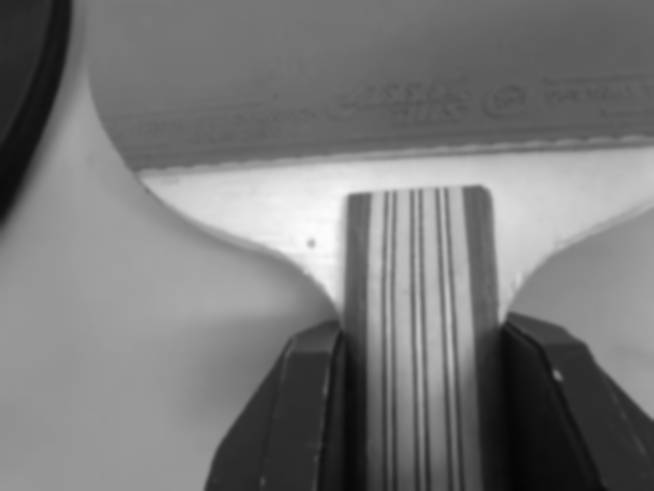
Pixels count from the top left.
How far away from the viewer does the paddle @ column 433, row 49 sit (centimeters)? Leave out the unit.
10.8
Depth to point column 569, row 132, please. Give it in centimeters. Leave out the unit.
10.0
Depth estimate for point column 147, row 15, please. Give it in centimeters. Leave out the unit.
12.2
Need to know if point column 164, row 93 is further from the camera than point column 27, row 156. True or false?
False.
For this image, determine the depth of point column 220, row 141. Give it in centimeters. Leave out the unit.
11.2
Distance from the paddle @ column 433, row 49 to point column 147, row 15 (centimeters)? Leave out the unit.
5.9
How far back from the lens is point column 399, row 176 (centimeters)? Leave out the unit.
10.2
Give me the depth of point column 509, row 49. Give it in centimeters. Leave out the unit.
10.6
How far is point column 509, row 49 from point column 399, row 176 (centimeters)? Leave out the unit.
3.1
